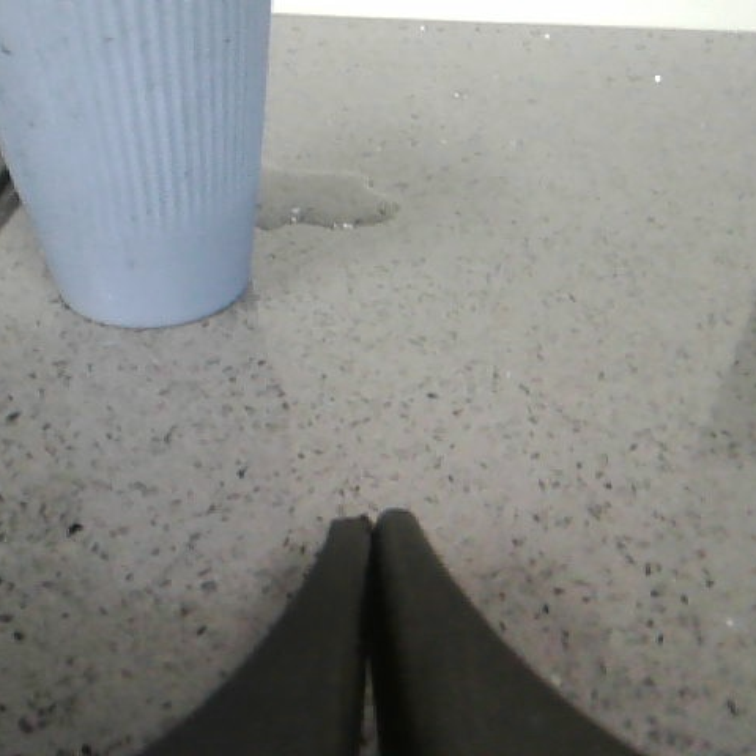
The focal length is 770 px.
Question: lateral offset of the pale blue ribbed cup located at (123, 103) from the gripper fingers?
Answer: 55 mm left

Question: Find how much the pale blue ribbed cup located at (123, 103) is above or below the end effector axis, per the wrist camera.
Answer: 64 mm up

Question: How far must the jaws travel forward to reach the level of the pale blue ribbed cup located at (123, 103)?
Answer: approximately 79 mm

